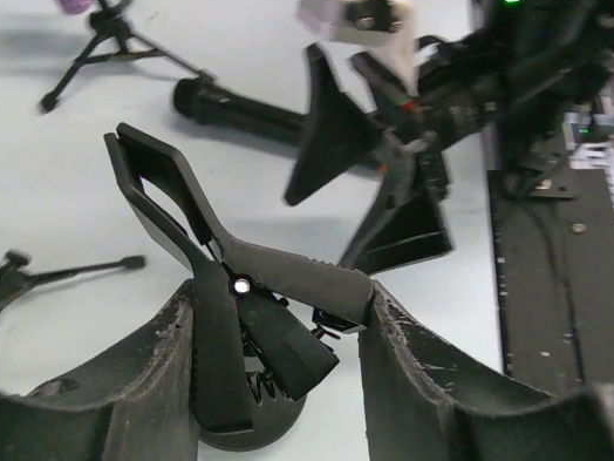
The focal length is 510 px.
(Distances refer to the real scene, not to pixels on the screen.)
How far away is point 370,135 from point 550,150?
0.237 m

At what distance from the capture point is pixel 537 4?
252mm

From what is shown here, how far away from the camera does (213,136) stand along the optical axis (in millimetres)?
546

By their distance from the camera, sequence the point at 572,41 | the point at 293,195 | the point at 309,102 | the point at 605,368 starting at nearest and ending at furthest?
the point at 572,41 < the point at 309,102 < the point at 293,195 < the point at 605,368

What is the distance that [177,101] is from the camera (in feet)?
1.720

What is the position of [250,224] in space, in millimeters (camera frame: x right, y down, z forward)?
(-57, -6, 500)

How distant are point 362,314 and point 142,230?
1.358 feet

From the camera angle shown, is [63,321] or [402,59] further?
[63,321]

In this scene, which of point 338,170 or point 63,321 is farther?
point 63,321

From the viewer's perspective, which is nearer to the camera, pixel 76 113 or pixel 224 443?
pixel 224 443

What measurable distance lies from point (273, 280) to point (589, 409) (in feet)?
0.334

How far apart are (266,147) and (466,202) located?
0.702ft

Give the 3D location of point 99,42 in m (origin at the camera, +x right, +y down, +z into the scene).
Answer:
(-0.231, -0.208, 0.549)

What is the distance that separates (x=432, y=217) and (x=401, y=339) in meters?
0.224

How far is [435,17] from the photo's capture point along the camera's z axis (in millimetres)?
614

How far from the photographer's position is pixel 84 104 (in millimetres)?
569

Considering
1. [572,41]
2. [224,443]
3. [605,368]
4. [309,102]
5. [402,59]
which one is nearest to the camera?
[224,443]

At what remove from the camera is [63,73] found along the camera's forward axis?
0.592 metres

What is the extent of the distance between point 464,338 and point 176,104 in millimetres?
366

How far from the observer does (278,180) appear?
521 mm

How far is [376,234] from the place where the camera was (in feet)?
1.029

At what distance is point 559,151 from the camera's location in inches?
20.31

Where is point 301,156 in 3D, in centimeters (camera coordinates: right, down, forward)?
(-0.4, -5.5, 37.8)
